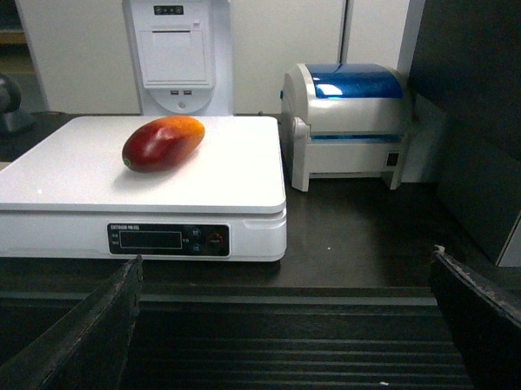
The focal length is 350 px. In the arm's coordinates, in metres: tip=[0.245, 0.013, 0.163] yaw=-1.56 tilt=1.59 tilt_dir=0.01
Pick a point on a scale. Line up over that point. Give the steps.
Scale: pixel (158, 221)
Where the gripper would land: below the image
Gap right in the image ≈ -0.106 m
Gap up in the image ≈ 0.230 m
Image right, in the arm's axes = (cos(yaw), sin(yaw)) = (cos(-1.56), sin(-1.56)) = (0.011, -1.000)
Image up, in the arm's axes = (-sin(yaw), cos(yaw)) = (1.000, 0.011)
Move = gap right * image right + gap up * image up = -0.106 * (0.011, -1.000) + 0.230 * (1.000, 0.011) = (0.229, 0.109) m
New position = tip + move = (0.245, 0.013) + (0.229, 0.109) = (0.474, 0.122) m
Distance to move = sqrt(0.229^2 + 0.109^2) = 0.254 m
Lined up to begin with (within 0.02 m)? 0.254 >= 0.02, so no
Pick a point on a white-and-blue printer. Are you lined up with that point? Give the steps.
White-and-blue printer: pixel (345, 112)
Where the gripper would land: below the image
Gap right in the image ≈ 0.124 m
Gap up in the image ≈ 0.410 m
Image right, in the arm's axes = (cos(yaw), sin(yaw)) = (cos(-1.56), sin(-1.56)) = (0.011, -1.000)
Image up, in the arm's axes = (-sin(yaw), cos(yaw)) = (1.000, 0.011)
Move = gap right * image right + gap up * image up = 0.124 * (0.011, -1.000) + 0.410 * (1.000, 0.011) = (0.411, -0.119) m
New position = tip + move = (0.245, 0.013) + (0.411, -0.119) = (0.656, -0.106) m
Distance to move = sqrt(0.411^2 + (-0.119)^2) = 0.428 m
Lined up (within 0.02 m)? 0.428 >= 0.02, so no
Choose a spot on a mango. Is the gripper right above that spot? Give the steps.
Mango: pixel (162, 142)
Where the gripper would land: below the image
Gap right in the image ≈ -0.110 m
Gap up in the image ≈ 0.297 m
Image right, in the arm's axes = (cos(yaw), sin(yaw)) = (cos(-1.56), sin(-1.56)) = (0.011, -1.000)
Image up, in the arm's axes = (-sin(yaw), cos(yaw)) = (1.000, 0.011)
Move = gap right * image right + gap up * image up = -0.110 * (0.011, -1.000) + 0.297 * (1.000, 0.011) = (0.296, 0.113) m
New position = tip + move = (0.245, 0.013) + (0.296, 0.113) = (0.541, 0.126) m
Distance to move = sqrt(0.296^2 + 0.113^2) = 0.317 m
Lined up (within 0.02 m)? 0.317 >= 0.02, so no
